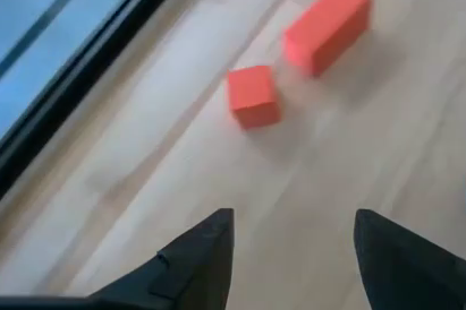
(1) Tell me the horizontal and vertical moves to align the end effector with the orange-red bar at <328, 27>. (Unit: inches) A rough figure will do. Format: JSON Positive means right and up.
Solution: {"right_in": 1, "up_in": 2}
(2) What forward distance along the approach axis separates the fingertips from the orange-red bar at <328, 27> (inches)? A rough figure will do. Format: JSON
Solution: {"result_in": 7}
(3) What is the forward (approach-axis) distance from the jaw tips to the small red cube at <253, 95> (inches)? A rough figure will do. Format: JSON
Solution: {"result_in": 6}
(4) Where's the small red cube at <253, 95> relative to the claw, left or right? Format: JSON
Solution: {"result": "left"}
